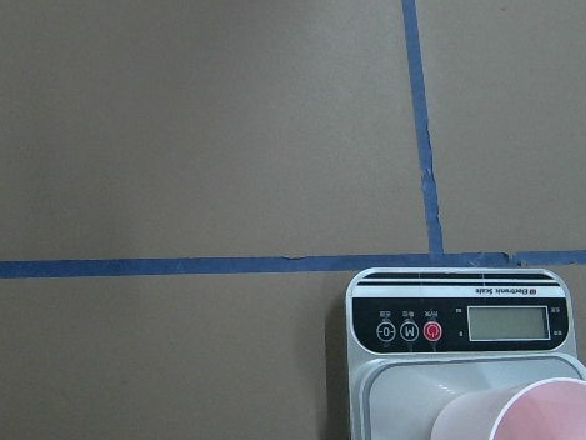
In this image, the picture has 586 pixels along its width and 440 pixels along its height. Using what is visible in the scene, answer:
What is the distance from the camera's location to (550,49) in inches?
17.23

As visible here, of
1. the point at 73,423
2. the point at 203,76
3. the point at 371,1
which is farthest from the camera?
the point at 371,1

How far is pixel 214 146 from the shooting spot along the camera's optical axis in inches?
14.80

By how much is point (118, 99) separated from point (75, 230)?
88mm

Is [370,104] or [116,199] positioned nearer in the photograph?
[116,199]

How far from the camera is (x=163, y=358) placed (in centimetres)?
34.0

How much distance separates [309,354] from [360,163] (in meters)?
0.131

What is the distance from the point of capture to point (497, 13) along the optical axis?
0.437 meters

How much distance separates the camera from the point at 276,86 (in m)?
0.393

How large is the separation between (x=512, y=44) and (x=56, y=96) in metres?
0.319

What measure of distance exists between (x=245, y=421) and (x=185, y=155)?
0.169m

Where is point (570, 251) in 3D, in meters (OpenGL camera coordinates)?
(0.191, -0.022, -0.402)

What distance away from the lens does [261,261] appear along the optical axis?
0.363 meters

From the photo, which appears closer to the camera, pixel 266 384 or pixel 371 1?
pixel 266 384

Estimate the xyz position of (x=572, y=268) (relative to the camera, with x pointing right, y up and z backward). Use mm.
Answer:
(192, -33, -399)

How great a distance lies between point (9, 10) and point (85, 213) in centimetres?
14.1

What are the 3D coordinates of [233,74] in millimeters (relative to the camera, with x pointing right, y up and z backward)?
(-40, 96, -390)

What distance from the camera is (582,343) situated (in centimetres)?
38.8

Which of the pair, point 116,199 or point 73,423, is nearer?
point 73,423

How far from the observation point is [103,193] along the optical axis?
0.357 metres

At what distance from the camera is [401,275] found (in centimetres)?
35.5

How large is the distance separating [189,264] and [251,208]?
0.053 m

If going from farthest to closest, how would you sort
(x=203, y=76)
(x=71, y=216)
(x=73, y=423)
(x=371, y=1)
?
(x=371, y=1), (x=203, y=76), (x=71, y=216), (x=73, y=423)
